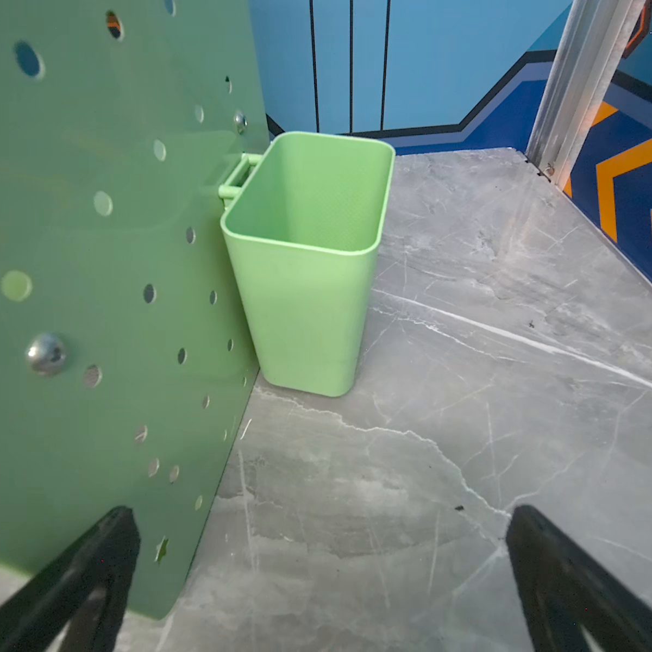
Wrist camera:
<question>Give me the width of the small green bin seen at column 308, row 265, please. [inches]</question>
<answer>2.2 inches</answer>
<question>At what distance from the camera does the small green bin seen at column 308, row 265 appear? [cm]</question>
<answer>13.2 centimetres</answer>
